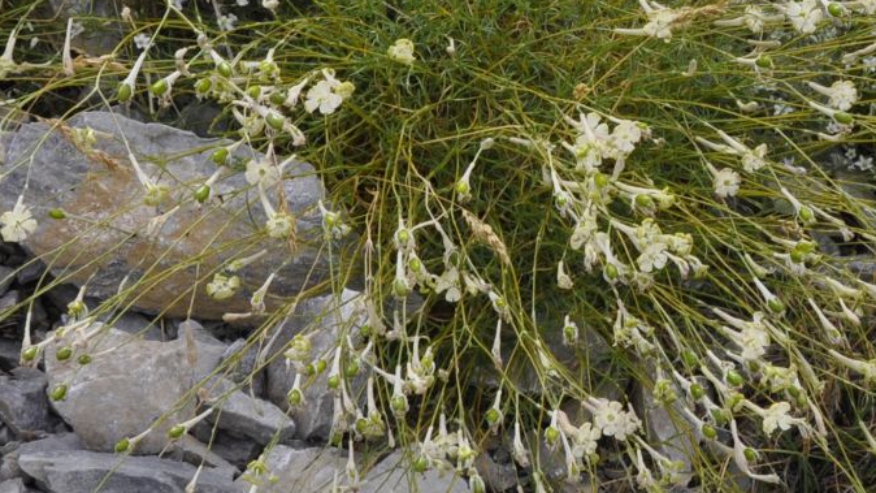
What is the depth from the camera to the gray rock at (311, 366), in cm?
303.1
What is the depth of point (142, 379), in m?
2.89
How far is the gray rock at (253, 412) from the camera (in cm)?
295.1
